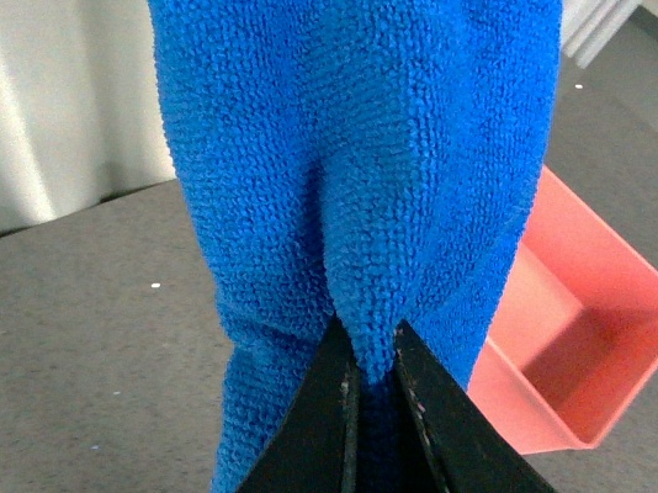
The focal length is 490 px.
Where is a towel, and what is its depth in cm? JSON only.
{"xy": [359, 69], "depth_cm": 9.6}
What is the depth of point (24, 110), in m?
0.388
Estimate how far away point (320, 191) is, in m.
0.103
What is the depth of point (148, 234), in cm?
54.2
